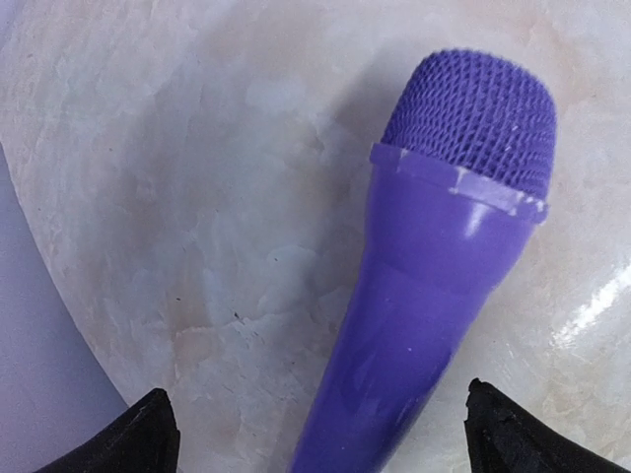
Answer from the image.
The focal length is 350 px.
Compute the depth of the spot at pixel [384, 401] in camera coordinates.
~8.4 cm

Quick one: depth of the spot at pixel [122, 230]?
~16.4 cm

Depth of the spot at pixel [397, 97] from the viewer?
~11.2 cm

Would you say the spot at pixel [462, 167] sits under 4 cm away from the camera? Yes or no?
No

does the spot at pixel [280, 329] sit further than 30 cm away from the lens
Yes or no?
No

